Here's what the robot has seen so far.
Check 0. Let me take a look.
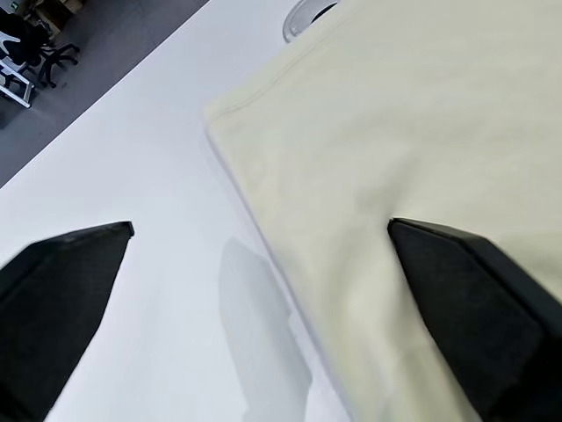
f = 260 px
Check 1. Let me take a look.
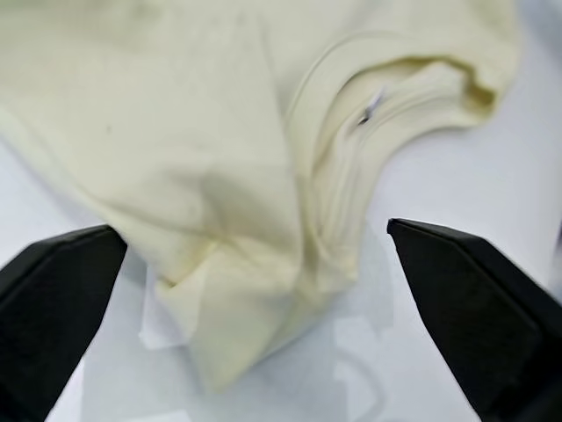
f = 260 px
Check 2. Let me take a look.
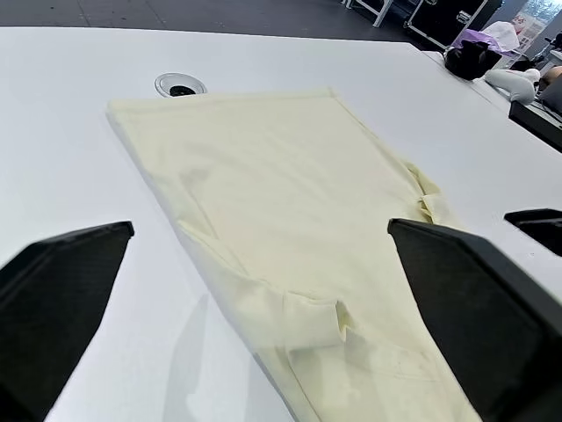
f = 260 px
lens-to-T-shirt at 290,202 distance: 26.7 cm
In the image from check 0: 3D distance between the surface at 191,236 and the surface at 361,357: 9.8 cm
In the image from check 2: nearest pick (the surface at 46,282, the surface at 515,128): The surface at 46,282
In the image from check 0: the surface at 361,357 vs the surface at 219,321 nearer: The surface at 361,357
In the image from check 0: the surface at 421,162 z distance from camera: 10.1 cm
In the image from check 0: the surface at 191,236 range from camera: 14.0 cm
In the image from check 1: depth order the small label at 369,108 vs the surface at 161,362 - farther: The small label at 369,108
